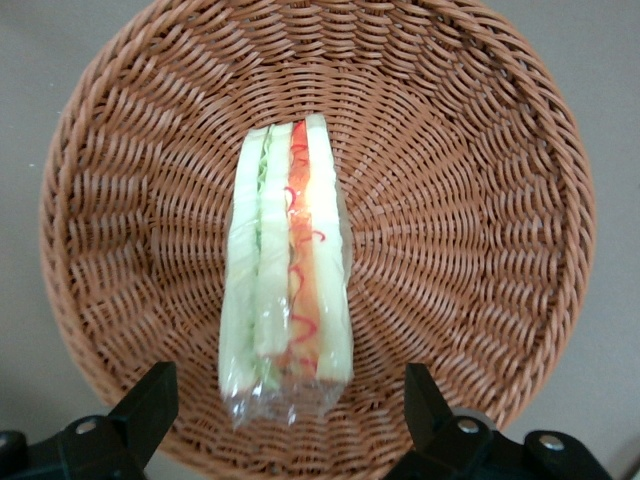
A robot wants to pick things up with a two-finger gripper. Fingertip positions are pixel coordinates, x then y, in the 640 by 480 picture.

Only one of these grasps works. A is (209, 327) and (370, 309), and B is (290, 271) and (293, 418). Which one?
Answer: A

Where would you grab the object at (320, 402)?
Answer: [[192, 295], [384, 284]]

